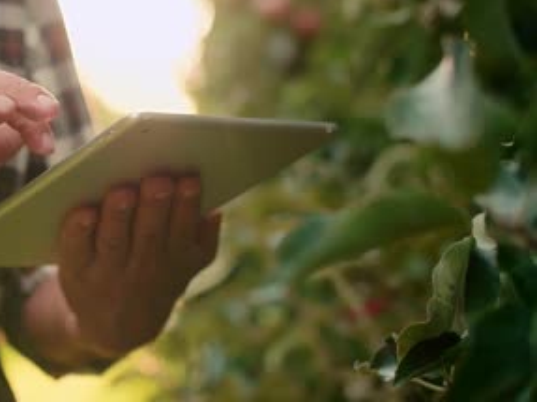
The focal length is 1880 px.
Query: how far away is the green leaf seen at (377, 229) from the white tablet seen at (131, 161)
Round it.
Result: I'd say 0.14 m.
Query: Measure the green leaf seen at (377, 229) for me, longest side. Round it.
Result: Looks like 0.10 m.
Query: How far from the camera would you say the white tablet seen at (131, 161) is? Round it.
Result: Roughly 1.04 m from the viewpoint.
Query: what is distance of the green leaf seen at (377, 229) to the camera
Round it.
Result: Roughly 1.02 m from the viewpoint.
